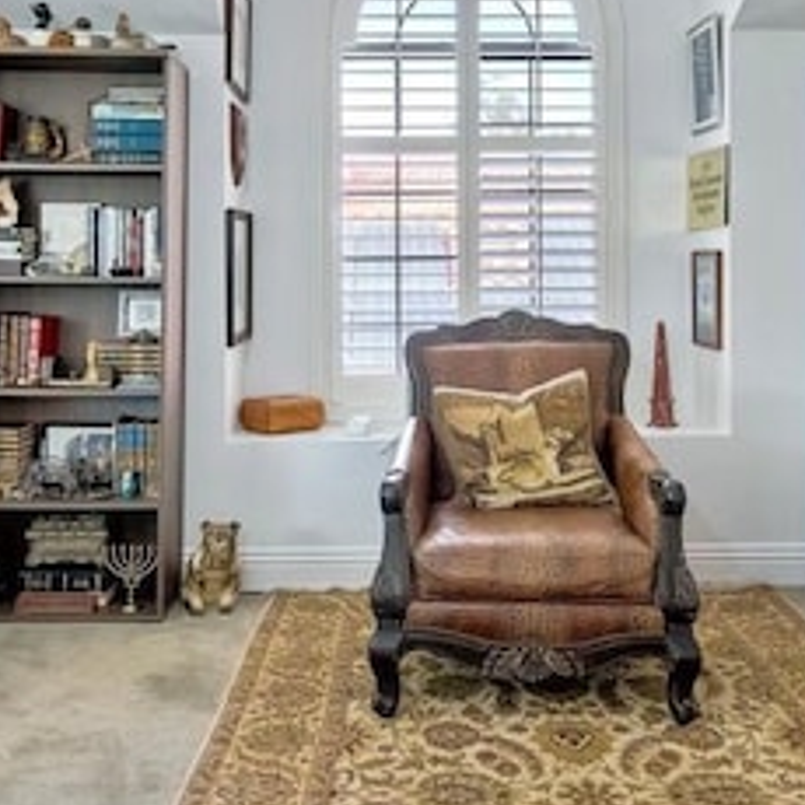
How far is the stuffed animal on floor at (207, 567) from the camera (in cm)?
350.8
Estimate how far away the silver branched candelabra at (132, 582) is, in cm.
345.6
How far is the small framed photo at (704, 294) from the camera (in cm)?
395.3
